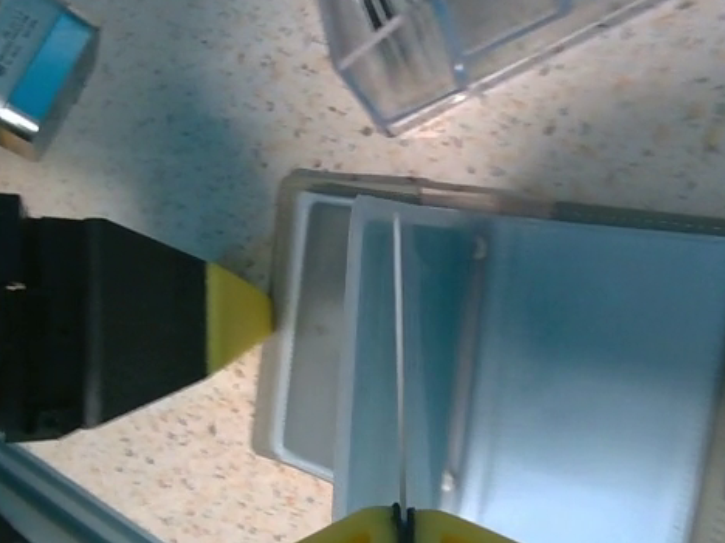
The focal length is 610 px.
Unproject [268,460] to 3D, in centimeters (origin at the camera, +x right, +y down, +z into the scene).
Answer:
(-3.6, 7.4, 23.3)

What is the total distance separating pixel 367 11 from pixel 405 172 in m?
0.061

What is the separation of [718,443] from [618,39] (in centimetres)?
10.5

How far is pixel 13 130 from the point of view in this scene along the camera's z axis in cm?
18.1

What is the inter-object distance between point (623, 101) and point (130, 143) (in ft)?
0.698

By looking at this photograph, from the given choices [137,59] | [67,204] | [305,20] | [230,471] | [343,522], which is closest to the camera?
[343,522]

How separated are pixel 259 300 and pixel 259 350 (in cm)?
3.0

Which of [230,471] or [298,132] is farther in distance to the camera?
[230,471]

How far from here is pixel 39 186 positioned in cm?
33.1

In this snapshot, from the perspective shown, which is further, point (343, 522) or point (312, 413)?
point (312, 413)

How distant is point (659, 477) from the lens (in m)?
0.142

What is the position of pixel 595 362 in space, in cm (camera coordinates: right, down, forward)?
(6.0, 2.3, 15.1)

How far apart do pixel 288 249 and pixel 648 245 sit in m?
0.125

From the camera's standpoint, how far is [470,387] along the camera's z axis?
0.560 feet

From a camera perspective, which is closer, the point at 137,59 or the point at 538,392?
the point at 538,392

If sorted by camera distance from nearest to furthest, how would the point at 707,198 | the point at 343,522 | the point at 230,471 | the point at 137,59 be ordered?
1. the point at 343,522
2. the point at 707,198
3. the point at 230,471
4. the point at 137,59

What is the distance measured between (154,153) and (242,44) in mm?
66

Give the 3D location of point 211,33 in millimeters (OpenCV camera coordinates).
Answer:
(-59, -94, 250)

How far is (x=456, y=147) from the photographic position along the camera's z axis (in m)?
0.186

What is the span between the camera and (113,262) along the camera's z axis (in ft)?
0.578

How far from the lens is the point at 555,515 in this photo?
0.513ft

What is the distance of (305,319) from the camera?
21.5 centimetres

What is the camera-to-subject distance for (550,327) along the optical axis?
160 millimetres
